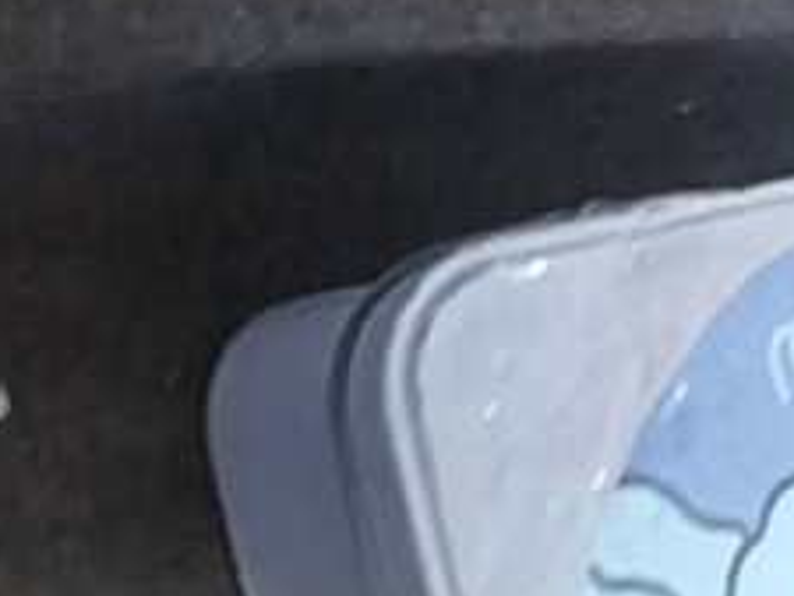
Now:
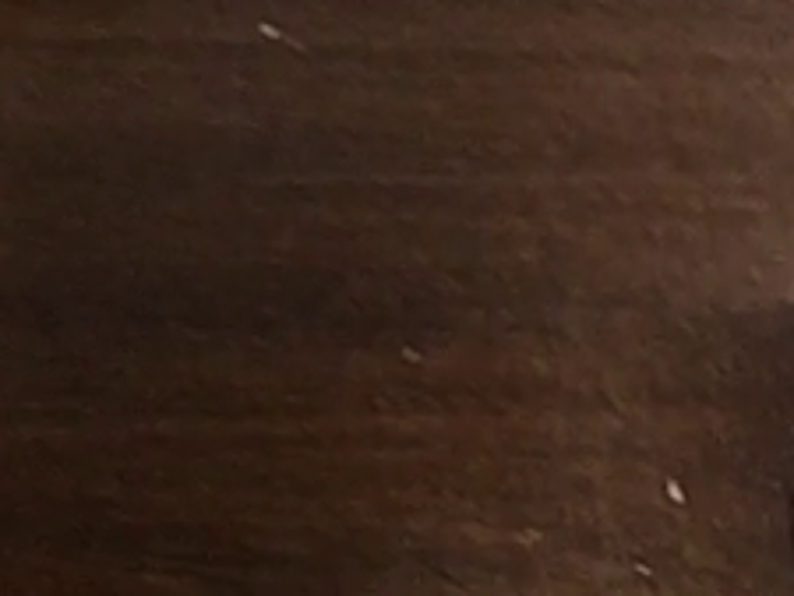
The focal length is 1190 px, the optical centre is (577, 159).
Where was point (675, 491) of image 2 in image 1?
[1, 402]
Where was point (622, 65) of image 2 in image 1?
out of view
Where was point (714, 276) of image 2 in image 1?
[65, 34]
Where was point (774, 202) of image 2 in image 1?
out of view
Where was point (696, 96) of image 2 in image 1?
out of view
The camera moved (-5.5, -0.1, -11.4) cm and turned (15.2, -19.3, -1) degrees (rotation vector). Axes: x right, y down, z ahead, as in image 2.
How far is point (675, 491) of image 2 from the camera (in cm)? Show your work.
Match in image 1: (1, 402)
Lens distortion: too large to triangulate
Depth by eye ≈ 27.8 cm
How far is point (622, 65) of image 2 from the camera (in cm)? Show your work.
Match in image 1: out of view, so can't triangulate
Depth by eye ≈ 33.1 cm
